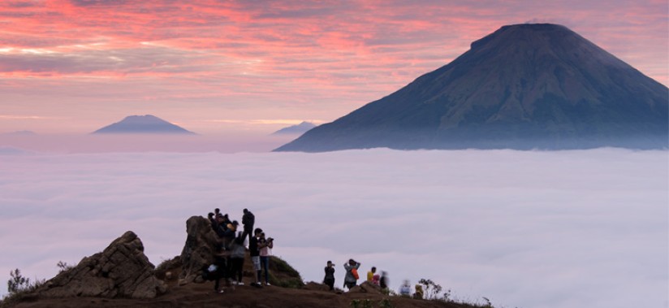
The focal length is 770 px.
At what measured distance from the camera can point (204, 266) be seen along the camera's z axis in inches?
1187

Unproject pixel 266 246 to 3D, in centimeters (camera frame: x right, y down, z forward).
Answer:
(-244, 334, 2769)

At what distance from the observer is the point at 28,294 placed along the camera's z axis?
25.7 meters

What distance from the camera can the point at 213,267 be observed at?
27.1 meters

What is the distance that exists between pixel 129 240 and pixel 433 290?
47.2 feet

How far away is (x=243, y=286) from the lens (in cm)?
2808

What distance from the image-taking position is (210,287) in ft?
92.6

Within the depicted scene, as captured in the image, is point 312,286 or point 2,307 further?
point 312,286

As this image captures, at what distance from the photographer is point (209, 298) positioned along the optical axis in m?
26.1

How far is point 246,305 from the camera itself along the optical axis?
2569cm

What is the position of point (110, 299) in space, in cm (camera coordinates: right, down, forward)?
(-749, 485, 2564)

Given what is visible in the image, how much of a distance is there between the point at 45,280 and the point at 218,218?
22.8 feet

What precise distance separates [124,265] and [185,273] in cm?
438

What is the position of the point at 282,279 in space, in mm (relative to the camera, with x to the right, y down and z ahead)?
(-2326, 5642, 34656)

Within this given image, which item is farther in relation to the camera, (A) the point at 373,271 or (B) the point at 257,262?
(A) the point at 373,271

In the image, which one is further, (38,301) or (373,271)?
(373,271)

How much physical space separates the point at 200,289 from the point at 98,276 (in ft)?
11.8

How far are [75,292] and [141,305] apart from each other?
2.60 m

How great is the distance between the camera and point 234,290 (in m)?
27.0

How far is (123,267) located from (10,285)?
540 cm

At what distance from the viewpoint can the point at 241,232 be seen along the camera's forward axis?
26797mm
